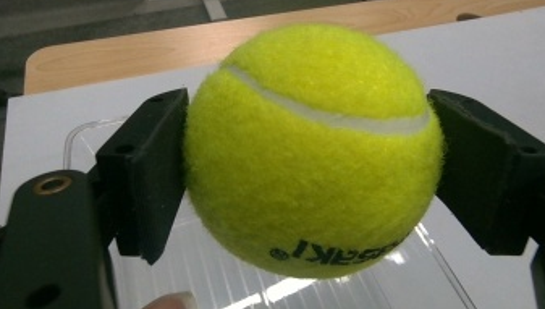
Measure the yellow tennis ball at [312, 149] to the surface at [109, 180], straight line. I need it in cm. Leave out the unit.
4.5

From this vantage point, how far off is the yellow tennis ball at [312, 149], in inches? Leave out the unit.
3.0

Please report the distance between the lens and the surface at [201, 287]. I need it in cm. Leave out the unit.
21.7

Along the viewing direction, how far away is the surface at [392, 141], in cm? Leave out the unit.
7.9

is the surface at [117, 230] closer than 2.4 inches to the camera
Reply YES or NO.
NO

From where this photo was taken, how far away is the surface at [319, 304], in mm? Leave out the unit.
216

